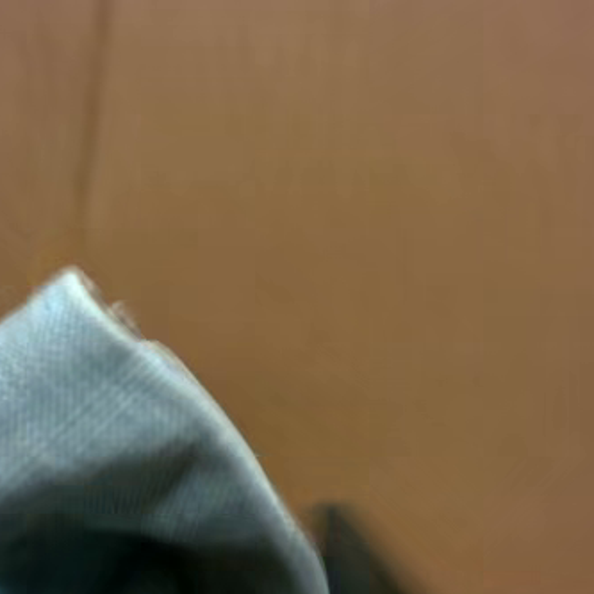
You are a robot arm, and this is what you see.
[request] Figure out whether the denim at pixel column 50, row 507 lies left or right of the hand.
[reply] left
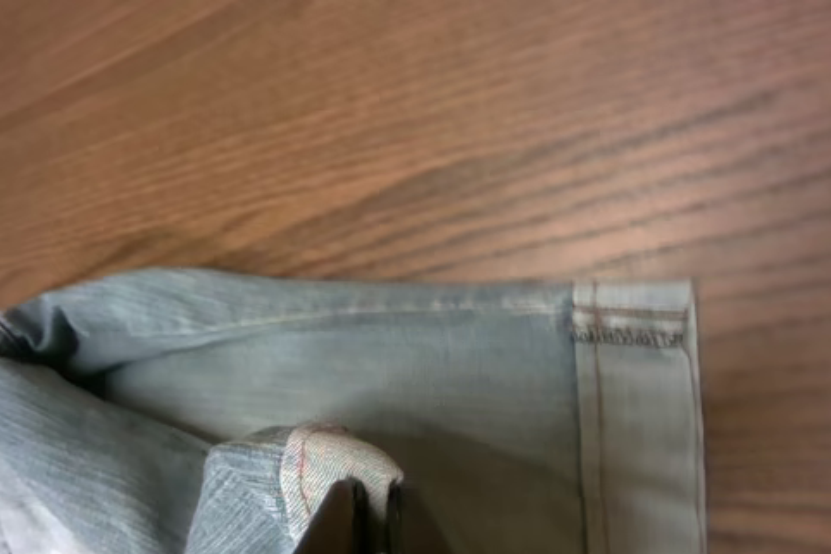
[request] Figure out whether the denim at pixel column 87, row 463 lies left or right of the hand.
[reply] left
